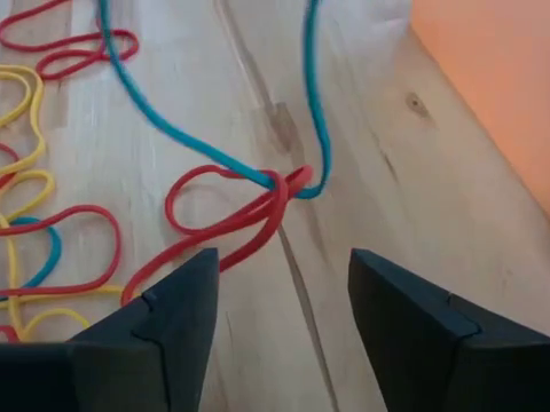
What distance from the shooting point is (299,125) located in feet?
0.593

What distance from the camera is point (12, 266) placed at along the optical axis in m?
0.140

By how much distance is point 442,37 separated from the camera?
0.626ft

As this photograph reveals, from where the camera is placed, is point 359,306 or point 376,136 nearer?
point 359,306

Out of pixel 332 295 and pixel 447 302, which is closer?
pixel 447 302

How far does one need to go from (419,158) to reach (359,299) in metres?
0.093

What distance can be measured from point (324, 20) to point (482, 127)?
111mm

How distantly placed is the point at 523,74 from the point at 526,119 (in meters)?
0.017

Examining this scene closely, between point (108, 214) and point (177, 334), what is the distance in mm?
108

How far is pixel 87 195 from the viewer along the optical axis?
161 mm

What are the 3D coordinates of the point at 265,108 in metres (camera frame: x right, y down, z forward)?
(-0.005, -0.049, 0.187)

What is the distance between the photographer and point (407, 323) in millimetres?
77

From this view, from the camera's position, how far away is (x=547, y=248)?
14.6cm

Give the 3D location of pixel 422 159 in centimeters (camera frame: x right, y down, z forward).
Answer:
(6.5, -2.1, 16.9)

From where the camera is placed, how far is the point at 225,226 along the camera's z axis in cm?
15.0

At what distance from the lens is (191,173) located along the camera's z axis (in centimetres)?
16.4

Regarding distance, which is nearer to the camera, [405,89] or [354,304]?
[354,304]
